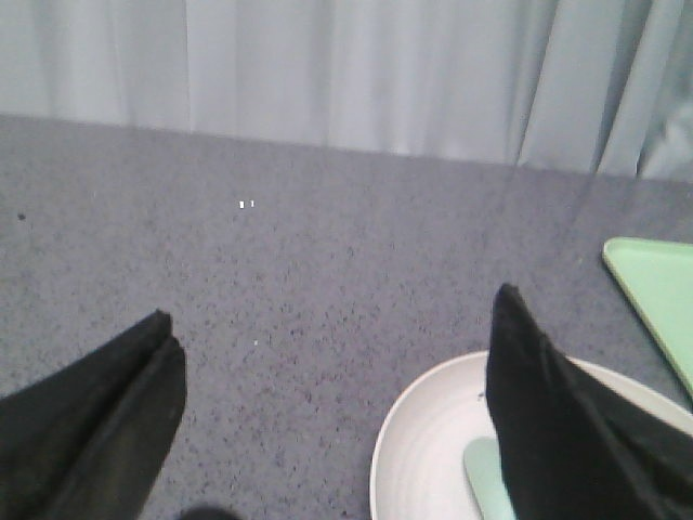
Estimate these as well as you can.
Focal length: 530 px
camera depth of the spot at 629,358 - 0.42 m
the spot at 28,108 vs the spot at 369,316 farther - The spot at 28,108
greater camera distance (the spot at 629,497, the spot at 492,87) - The spot at 492,87
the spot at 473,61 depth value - 0.66 m
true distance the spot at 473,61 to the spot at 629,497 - 0.65 m
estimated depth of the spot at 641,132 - 0.69 m
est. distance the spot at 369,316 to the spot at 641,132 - 0.49 m
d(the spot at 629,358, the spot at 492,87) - 0.38 m
